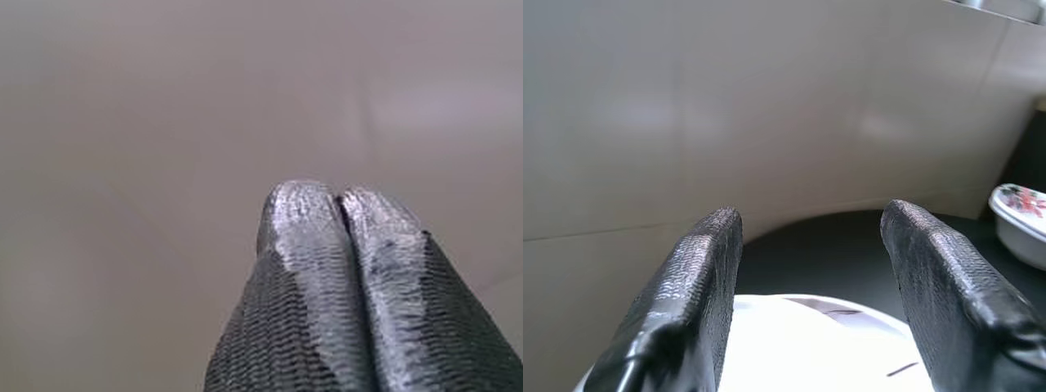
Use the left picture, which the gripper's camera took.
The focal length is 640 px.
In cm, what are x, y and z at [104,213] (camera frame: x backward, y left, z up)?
(-27.6, 6.6, -0.7)

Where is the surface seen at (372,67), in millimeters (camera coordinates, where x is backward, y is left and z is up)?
(-309, -54, 64)

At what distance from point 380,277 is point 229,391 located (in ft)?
0.064

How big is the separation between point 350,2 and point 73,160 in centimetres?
14.4

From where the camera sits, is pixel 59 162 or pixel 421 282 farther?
pixel 59 162

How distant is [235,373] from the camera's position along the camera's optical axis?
65 millimetres

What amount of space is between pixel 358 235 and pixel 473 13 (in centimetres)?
28.6

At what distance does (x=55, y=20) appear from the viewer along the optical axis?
24.9cm

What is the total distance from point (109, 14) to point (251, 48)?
6.3 centimetres

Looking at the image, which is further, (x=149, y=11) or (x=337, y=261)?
(x=149, y=11)

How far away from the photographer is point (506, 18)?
33.4 centimetres

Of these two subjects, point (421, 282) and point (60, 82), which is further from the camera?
point (60, 82)

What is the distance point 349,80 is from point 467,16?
0.254ft

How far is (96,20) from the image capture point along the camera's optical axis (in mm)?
254

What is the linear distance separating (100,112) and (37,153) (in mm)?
29

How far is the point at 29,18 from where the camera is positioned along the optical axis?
0.803 feet

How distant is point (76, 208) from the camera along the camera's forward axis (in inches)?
10.69

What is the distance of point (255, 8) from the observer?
0.913 ft

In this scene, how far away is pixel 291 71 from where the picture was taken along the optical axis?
0.293 metres

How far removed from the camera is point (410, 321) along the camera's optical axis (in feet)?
0.211

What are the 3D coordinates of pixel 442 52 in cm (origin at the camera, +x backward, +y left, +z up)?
(-32.3, -9.3, 7.4)
